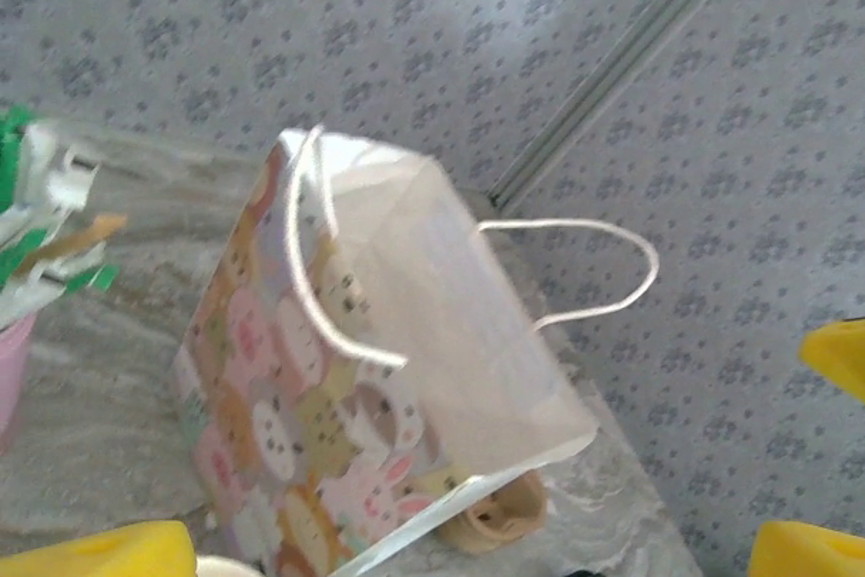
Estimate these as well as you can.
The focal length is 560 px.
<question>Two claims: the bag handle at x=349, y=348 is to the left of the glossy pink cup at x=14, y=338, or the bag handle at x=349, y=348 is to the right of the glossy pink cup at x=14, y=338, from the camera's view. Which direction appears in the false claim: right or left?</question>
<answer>Left</answer>
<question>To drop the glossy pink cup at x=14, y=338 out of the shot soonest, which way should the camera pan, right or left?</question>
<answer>Right</answer>
